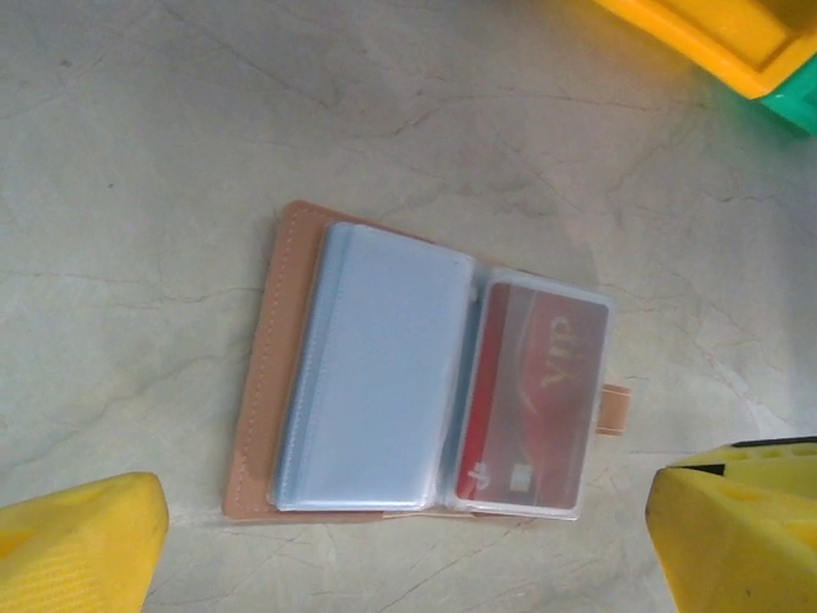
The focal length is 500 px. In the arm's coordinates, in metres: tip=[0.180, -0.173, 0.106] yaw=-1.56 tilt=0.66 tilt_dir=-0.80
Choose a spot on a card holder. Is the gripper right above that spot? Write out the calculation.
Card holder: pixel (372, 370)
Going straight down, the gripper lands at: (282, 412)
Error right in the image ≈ 0.029 m
Error up in the image ≈ 0.013 m
Image right, in the arm's axes = (cos(yaw), sin(yaw)) = (cos(-1.56), sin(-1.56)) = (0.011, -1.000)
Image up, in the arm's axes = (-sin(yaw), cos(yaw)) = (1.000, 0.011)
Move = error right × image right + error up × image up = 0.029 × (0.011, -1.000) + 0.013 × (1.000, 0.011) = (0.013, -0.029) m
New position = tip + move = (0.180, -0.173) + (0.013, -0.029) = (0.193, -0.202) m
Length of the move = √(0.013² + (-0.029)²) = 0.032 m
Lined up (within 0.02 m)? 0.032 ≥ 0.02, so no
